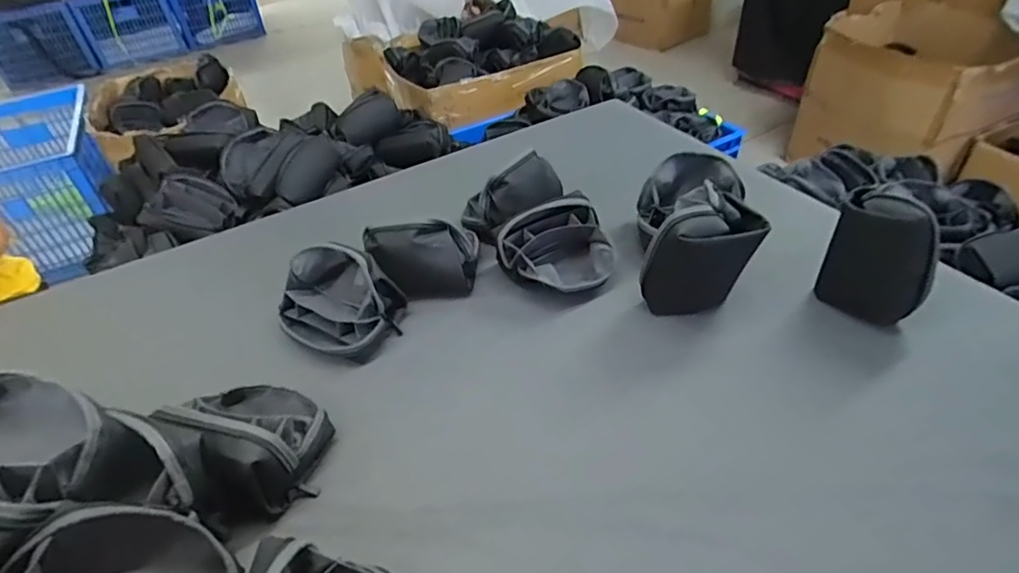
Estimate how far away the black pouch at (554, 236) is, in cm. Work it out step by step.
Opposite edges: (495, 248), (613, 248)
Real size ≈ 17.5 cm
Size in pixels = 613 - 495 = 118 px
Focal length ≈ 570 px
Distance = focal length * real size / size in pixels = 570 * 17.5 / 118 = 84.5 cm
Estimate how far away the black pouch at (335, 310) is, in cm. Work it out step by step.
Opposite edges: (284, 287), (404, 316)
Real size ≈ 17.3 cm
Size in pixels = sqrt((404 - 284)^2 + (316 - 287)^2) = 123 px
Distance = focal length * real size / size in pixels = 570 * 17.3 / 123 = 80.2 cm
